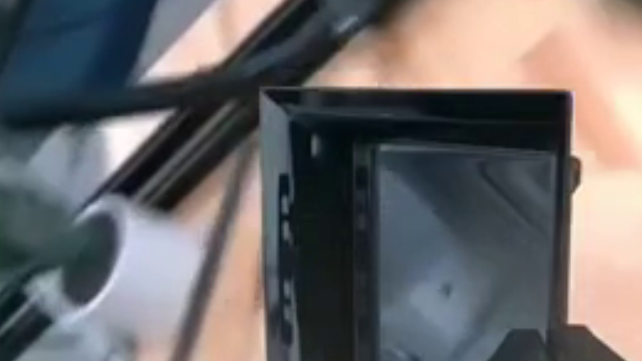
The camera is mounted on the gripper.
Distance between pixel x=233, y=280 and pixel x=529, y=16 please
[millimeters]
That's roughly 288mm.
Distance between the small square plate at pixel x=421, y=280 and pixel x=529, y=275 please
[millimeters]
That's roughly 21mm.
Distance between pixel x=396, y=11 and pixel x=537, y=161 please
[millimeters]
That's roughly 505mm.
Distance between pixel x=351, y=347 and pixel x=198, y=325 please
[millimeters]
That's roughly 504mm.
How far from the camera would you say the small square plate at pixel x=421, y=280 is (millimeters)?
The small square plate at pixel x=421, y=280 sits about 130mm away.
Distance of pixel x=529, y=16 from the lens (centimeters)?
50.6cm, roughly.
